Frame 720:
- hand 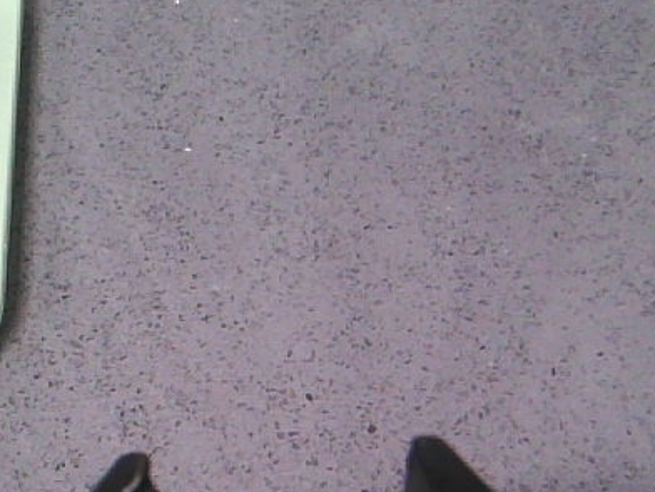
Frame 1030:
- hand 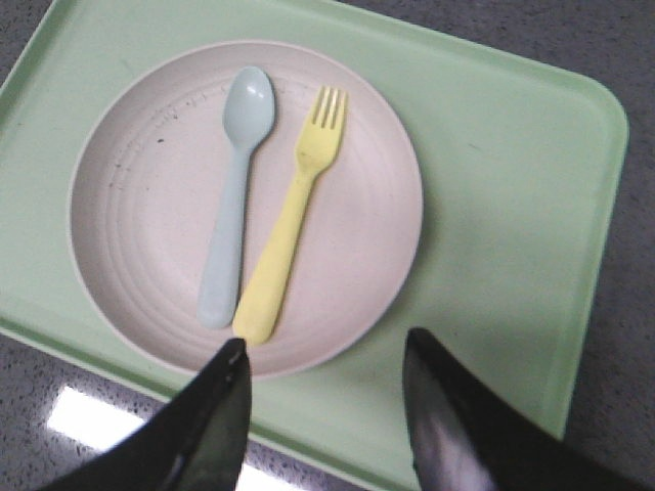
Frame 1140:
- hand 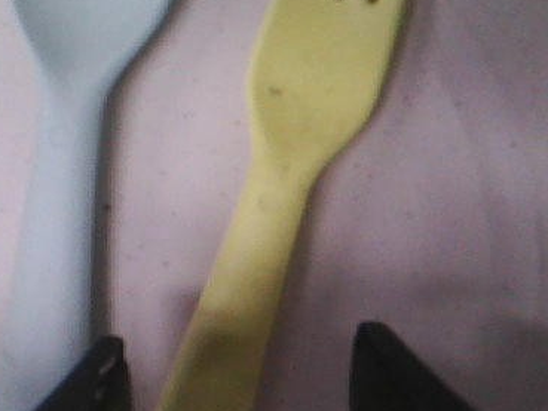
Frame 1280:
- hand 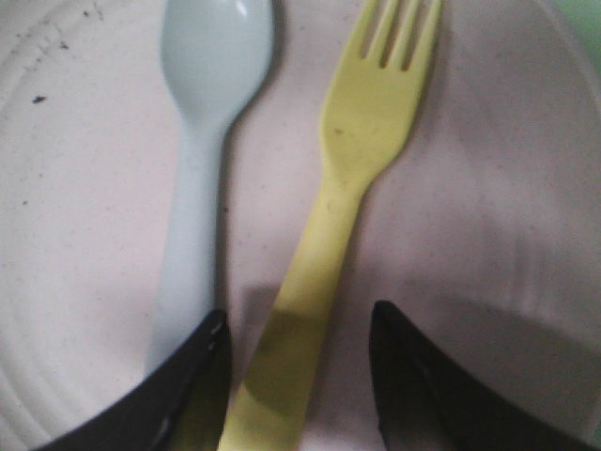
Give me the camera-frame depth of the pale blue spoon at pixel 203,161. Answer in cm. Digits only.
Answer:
12.6
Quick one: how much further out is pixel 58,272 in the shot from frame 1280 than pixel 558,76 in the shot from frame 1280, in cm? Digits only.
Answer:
2.0
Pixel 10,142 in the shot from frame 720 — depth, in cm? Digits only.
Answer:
38.2
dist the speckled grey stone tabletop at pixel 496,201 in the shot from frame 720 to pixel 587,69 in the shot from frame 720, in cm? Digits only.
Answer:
9.6
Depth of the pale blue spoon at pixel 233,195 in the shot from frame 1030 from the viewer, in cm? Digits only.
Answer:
30.0
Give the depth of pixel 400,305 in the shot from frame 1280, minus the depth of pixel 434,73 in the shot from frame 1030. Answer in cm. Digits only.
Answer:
-20.2
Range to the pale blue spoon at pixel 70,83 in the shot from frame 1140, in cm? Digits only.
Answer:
13.2
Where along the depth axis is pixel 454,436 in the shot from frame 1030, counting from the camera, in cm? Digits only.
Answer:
7.7
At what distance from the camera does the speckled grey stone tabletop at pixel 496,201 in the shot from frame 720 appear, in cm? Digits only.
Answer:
37.0
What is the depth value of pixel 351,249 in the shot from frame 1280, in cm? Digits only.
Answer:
12.7
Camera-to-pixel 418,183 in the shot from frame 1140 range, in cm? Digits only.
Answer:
13.6
